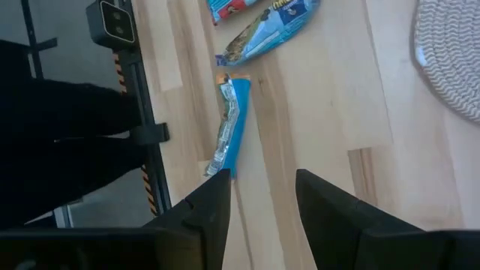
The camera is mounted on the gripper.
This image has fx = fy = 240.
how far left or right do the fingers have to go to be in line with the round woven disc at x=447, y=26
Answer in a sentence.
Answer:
The lateral move that lines the hand up with the round woven disc at x=447, y=26 is 16.6 centimeters to the right.
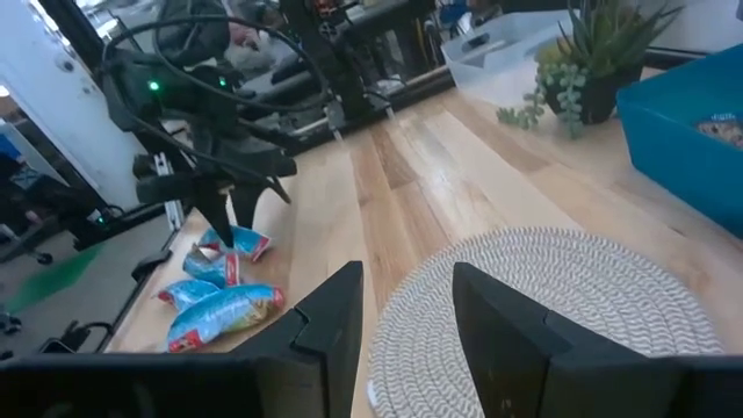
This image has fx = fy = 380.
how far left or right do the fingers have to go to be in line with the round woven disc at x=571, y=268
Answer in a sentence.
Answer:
The lateral move that lines the hand up with the round woven disc at x=571, y=268 is 12.3 centimeters to the right.
